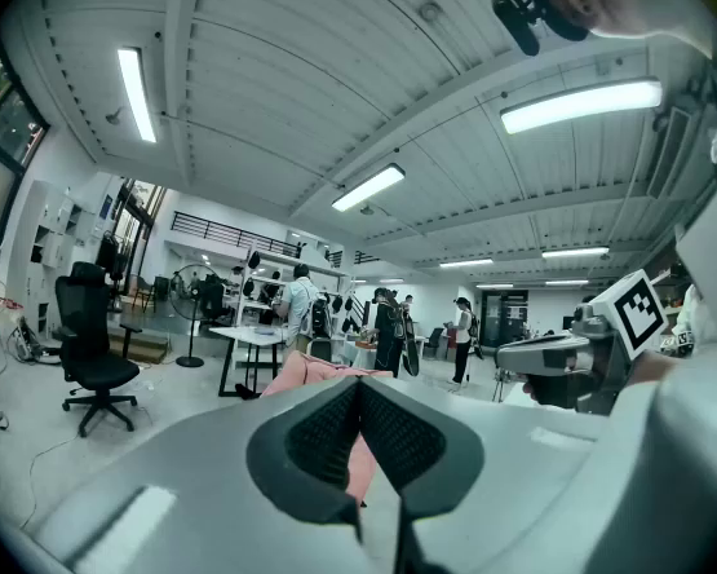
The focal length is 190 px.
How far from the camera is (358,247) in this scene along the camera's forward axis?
14.962 feet

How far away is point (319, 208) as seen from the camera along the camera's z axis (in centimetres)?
342.3

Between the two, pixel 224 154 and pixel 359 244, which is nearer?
pixel 224 154

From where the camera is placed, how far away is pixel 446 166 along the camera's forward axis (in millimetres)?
1919

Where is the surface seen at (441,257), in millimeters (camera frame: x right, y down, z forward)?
(2241, -785, 4972)

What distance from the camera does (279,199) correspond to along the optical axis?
319.2 cm

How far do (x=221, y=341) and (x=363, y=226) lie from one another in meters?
3.50

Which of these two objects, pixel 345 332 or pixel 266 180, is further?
pixel 345 332

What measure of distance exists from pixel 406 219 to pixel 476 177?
153.0cm

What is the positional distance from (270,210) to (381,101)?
285.4cm

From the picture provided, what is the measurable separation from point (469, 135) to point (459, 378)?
3.93 meters

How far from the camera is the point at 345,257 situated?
4.42m

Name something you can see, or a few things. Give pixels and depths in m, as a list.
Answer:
- pink chair (305, 371): 1.090 m

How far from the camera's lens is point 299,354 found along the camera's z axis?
115.0 centimetres

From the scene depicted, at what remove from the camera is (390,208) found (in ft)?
10.23

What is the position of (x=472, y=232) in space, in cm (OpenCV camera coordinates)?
(219.2, -105.4, 333.5)

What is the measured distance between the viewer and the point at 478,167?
179.2 centimetres

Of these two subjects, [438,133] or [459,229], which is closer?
[438,133]
